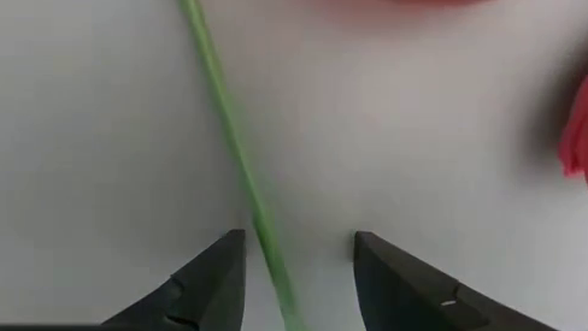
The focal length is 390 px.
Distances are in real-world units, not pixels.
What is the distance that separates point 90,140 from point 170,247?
0.035 meters

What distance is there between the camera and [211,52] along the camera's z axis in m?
0.096

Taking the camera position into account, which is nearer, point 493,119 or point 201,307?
point 201,307

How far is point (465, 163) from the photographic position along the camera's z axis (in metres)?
0.102

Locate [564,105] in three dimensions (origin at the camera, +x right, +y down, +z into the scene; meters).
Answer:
(0.067, -0.015, 0.101)

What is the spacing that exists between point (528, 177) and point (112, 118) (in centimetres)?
10.8

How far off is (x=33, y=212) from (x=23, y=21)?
4.9 centimetres

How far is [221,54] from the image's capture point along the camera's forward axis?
0.315 ft

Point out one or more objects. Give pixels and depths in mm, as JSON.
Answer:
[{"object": "green stem", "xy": [229, 117], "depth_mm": 98}]

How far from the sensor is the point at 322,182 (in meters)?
0.101

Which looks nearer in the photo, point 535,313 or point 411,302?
point 411,302

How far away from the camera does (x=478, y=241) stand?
0.105 metres

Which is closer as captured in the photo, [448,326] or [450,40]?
[448,326]

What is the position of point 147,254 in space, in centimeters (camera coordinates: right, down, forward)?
(-3.9, 2.4, 10.1)

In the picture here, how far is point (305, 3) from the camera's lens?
0.095 metres

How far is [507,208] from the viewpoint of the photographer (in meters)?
0.104

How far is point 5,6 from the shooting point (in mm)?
92

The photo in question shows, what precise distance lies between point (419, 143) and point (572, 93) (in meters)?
0.039
